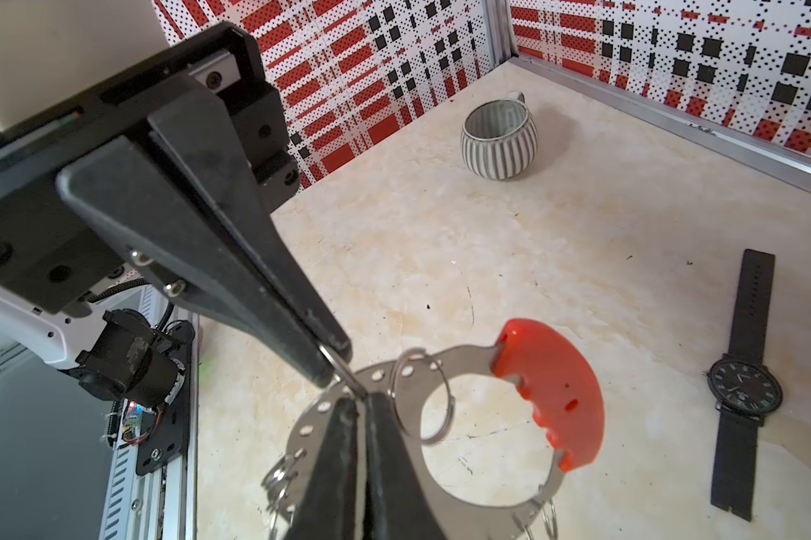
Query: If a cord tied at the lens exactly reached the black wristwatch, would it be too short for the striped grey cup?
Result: yes
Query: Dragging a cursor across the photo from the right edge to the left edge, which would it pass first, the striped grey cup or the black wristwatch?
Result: the black wristwatch
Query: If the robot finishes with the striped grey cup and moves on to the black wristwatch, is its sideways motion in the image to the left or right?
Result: right
